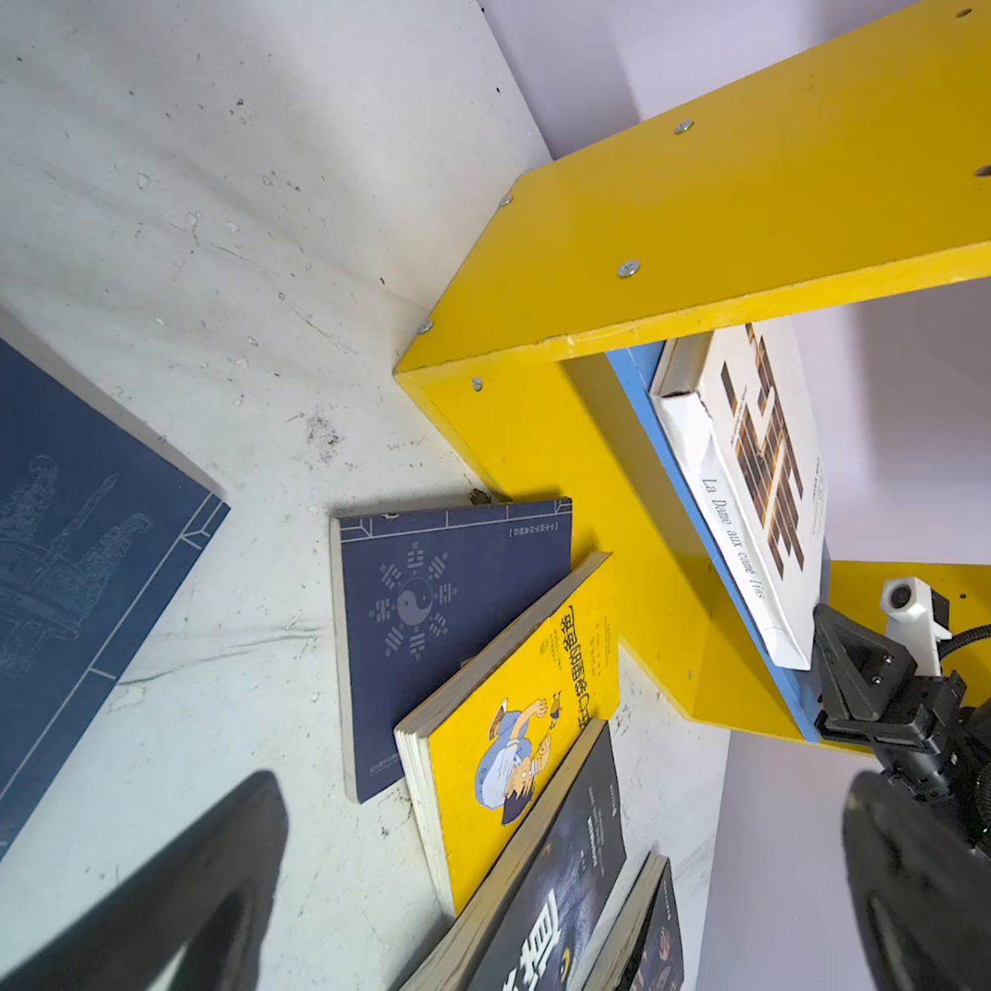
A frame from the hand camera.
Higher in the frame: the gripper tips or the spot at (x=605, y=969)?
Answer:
the gripper tips
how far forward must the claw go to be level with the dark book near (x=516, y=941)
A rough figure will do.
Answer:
around 129 millimeters
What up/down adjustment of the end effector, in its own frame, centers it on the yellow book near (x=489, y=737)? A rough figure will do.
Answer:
down 180 millimeters
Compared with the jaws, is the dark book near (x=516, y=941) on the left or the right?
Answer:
left
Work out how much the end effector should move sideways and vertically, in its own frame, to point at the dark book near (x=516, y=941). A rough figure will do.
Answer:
left 31 millimeters, then down 298 millimeters
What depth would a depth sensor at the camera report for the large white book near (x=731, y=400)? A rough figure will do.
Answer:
around 285 millimeters
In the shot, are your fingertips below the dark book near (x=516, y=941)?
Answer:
no
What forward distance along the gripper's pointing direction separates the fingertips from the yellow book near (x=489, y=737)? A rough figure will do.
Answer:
around 170 millimeters
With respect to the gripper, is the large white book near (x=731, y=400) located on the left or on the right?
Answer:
right
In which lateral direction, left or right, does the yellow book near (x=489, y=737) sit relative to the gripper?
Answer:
left
